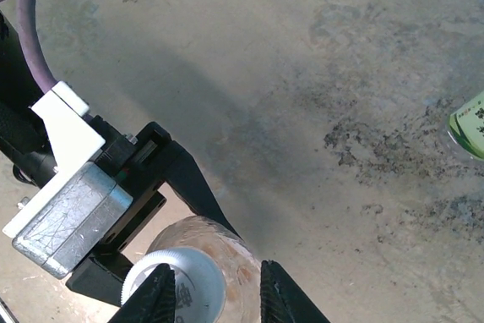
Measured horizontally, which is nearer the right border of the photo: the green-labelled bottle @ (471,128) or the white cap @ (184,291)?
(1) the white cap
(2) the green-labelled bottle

(2) the green-labelled bottle

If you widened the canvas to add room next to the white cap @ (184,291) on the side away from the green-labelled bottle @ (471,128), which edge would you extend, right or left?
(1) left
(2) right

(1) left

